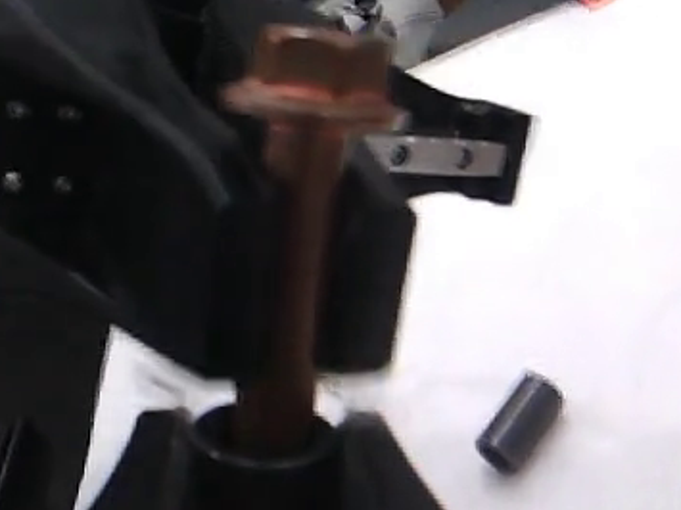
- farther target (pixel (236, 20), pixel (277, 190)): pixel (236, 20)
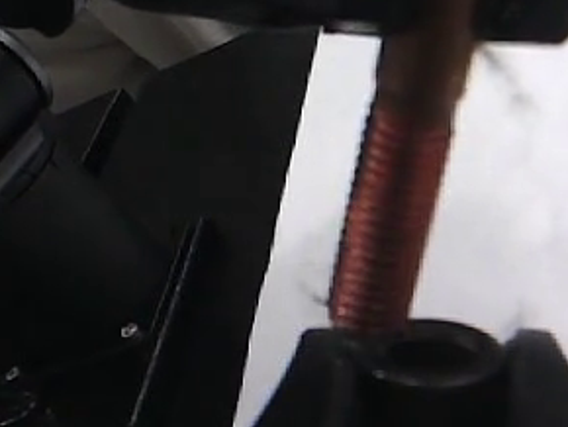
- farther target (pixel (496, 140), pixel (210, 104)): pixel (210, 104)
